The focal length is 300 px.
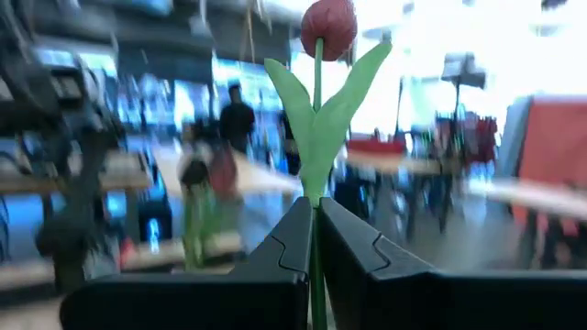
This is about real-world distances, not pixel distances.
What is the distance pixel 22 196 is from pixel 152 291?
173.8 cm

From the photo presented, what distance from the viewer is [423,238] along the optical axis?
323.5 cm

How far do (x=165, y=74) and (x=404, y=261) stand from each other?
5.101m

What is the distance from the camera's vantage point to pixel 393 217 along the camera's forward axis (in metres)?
3.340

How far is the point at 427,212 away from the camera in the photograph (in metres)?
3.525

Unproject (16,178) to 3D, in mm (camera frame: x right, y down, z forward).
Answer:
(-1311, 75, 1407)

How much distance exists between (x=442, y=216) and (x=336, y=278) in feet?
12.462

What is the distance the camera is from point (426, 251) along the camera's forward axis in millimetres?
2904

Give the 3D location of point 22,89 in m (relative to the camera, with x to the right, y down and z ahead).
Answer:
(-0.290, -0.079, 0.318)

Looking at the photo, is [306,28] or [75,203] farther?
[75,203]

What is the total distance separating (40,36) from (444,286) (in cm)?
532.8

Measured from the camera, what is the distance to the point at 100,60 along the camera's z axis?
13.719 feet

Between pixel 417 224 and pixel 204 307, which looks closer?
pixel 204 307

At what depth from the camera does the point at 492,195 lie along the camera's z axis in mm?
1921

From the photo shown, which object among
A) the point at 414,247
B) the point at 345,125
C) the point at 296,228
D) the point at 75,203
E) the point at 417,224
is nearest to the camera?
the point at 296,228

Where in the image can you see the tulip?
(329, 28)

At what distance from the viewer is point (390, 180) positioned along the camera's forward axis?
9.691ft

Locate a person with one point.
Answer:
[237,117]

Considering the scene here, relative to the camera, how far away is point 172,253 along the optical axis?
29.89 inches
